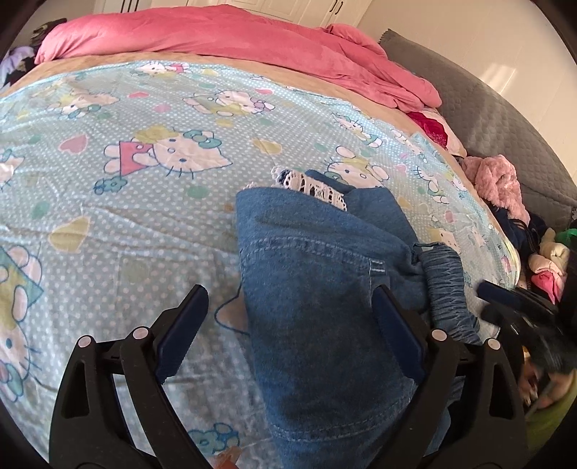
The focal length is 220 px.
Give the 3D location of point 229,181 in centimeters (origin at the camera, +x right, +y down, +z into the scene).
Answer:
(-5.0, -4.1, 18.2)

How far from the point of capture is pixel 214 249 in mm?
137

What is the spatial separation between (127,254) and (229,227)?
0.074 meters

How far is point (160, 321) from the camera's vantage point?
73 millimetres

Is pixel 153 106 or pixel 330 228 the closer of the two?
pixel 330 228

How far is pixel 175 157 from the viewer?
0.567ft

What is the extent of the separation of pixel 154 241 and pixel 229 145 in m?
0.130

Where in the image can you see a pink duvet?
(234, 39)

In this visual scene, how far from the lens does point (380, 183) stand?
0.279m

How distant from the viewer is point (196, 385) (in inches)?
3.33

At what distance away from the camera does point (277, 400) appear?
0.242 ft

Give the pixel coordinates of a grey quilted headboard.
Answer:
[505,118]

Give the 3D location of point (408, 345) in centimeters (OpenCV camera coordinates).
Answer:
(4.7, 4.5, 6.9)

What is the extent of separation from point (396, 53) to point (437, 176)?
5.686 ft

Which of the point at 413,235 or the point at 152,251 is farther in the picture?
the point at 413,235

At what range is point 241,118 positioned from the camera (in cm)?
25.2

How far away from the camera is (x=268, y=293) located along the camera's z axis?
9.6cm

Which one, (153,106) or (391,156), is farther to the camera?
(391,156)

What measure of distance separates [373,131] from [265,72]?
29.1 centimetres
